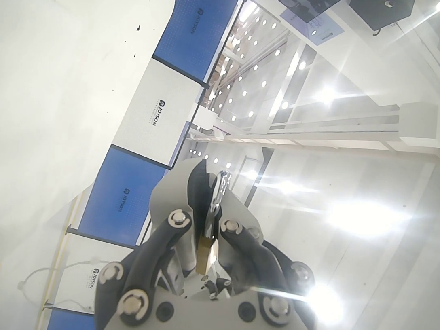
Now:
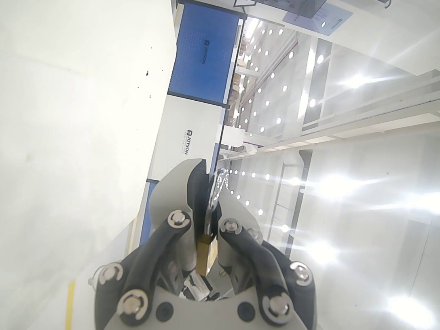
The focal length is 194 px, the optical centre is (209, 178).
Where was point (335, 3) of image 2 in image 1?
[332, 16]
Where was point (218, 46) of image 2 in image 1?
[211, 20]
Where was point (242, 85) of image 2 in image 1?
[224, 68]
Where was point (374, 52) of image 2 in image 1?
[350, 74]
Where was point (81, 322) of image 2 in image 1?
[7, 283]
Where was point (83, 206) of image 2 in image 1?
[39, 170]
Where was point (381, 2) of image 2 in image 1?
[371, 29]
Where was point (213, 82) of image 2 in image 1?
[197, 56]
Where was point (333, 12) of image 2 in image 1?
[328, 24]
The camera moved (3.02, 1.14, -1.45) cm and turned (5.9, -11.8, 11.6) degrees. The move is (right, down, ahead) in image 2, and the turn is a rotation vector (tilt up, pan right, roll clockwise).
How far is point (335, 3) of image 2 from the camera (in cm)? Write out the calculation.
In image 1: (332, 16)
Lens distortion: too large to triangulate
Depth ≈ 211.8 cm
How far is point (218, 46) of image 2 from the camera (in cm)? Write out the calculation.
In image 1: (211, 20)
Lens distortion: too large to triangulate
Depth ≈ 277.2 cm
